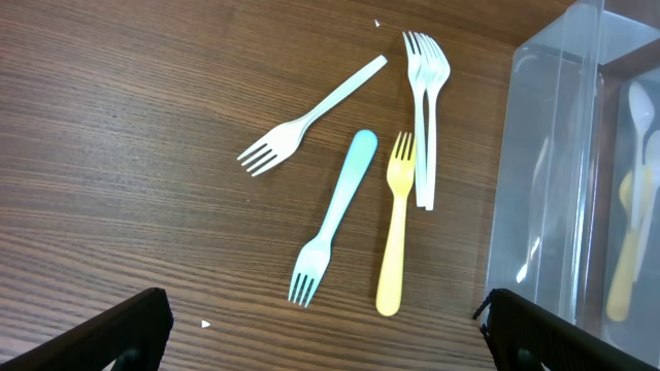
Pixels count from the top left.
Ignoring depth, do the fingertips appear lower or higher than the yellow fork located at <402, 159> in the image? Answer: Lower
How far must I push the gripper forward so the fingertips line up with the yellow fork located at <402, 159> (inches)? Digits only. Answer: 8.4
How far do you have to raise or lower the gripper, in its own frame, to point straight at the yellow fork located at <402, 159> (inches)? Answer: 1.6 down
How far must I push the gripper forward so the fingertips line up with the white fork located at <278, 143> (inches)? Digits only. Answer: 7.8
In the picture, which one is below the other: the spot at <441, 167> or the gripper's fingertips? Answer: The gripper's fingertips
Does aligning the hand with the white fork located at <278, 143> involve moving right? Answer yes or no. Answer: No
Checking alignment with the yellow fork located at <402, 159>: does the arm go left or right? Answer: right
